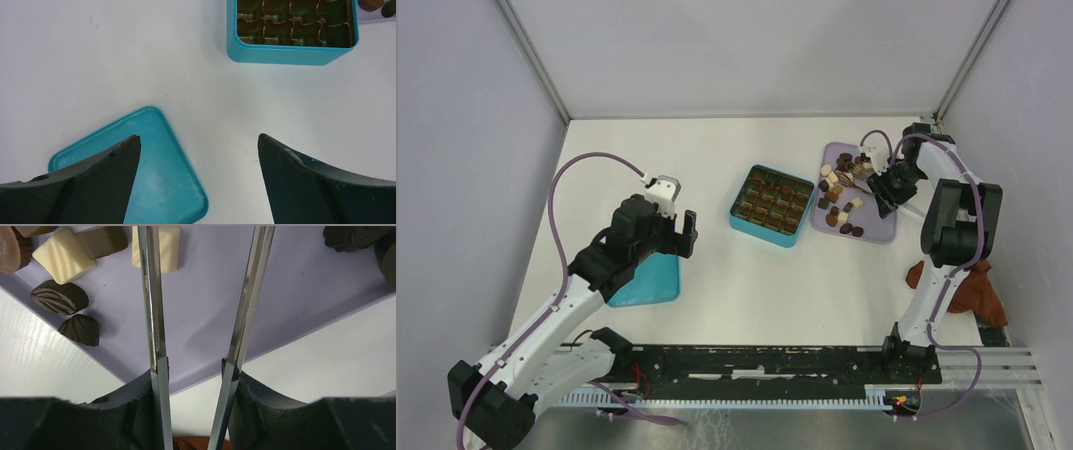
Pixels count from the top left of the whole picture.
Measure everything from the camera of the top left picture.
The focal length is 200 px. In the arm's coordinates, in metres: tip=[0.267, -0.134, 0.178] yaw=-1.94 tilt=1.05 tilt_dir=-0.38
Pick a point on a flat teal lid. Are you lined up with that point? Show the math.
Flat teal lid: pixel (154, 177)
Spot straight below the gripper: (197, 142)
Gap right in the image ≈ -0.065 m
Gap up in the image ≈ -0.052 m
Image right, in the arm's axes = (cos(yaw), sin(yaw)) = (cos(-1.94), sin(-1.94)) = (-0.361, -0.933)
Image up, in the arm's axes = (-sin(yaw), cos(yaw)) = (0.933, -0.361)
Move = gap right × image right + gap up × image up = -0.065 × (-0.361, -0.933) + (-0.052) × (0.933, -0.361) = (-0.025, 0.079) m
Target = tip + move = (0.267, -0.134) + (-0.025, 0.079) = (0.242, -0.055) m
Length of the move = √((-0.025)² + 0.079²) = 0.083 m
Lined up (within 0.02 m)? 0.083 ≥ 0.02, so no
